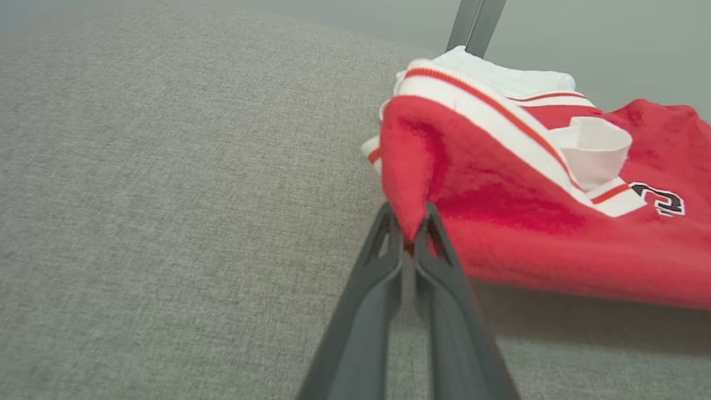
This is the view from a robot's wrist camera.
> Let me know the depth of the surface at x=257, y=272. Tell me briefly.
6.1in.
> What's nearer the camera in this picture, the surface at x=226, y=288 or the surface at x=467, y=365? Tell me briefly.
the surface at x=467, y=365
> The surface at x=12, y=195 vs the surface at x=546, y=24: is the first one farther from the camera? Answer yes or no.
no
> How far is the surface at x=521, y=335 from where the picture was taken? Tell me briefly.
About 5.8in from the camera.
